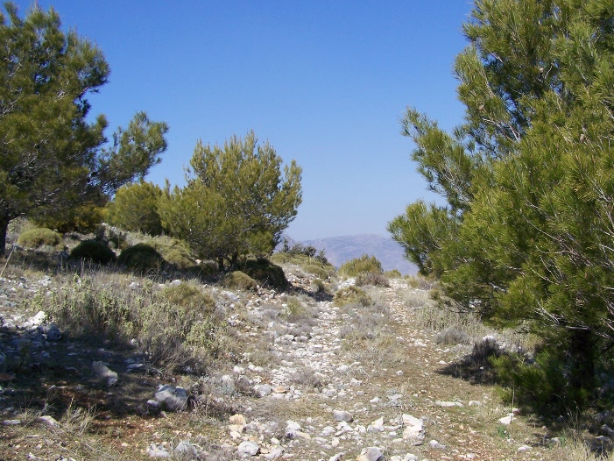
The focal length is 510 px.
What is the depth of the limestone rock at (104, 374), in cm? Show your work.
Opposite edges: (91, 364), (116, 383)
Physical size ≈ 34.0 cm
Apparent size = sqrt((116 - 91)^2 + (383 - 364)^2) = 31 px
Depth = focal length * physical size / apparent size = 510 * 34.0 / 31 = 559.4 cm
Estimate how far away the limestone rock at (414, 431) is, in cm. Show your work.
Opposite edges: (414, 416), (414, 444)
Physical size ≈ 29.4 cm
Apparent size = 444 - 416 = 28 px
Depth = focal length * physical size / apparent size = 510 * 29.4 / 28 = 535.5 cm
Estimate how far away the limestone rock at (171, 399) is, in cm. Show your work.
Opposite edges: (153, 397), (188, 397)
Physical size ≈ 35.0 cm
Apparent size = 188 - 153 = 35 px
Depth = focal length * physical size / apparent size = 510 * 35.0 / 35 = 510.0 cm
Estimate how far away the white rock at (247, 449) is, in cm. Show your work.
Opposite edges: (237, 448), (259, 448)
Physical size ≈ 20.7 cm
Apparent size = 259 - 237 = 22 px
Depth = focal length * physical size / apparent size = 510 * 20.7 / 22 = 479.9 cm
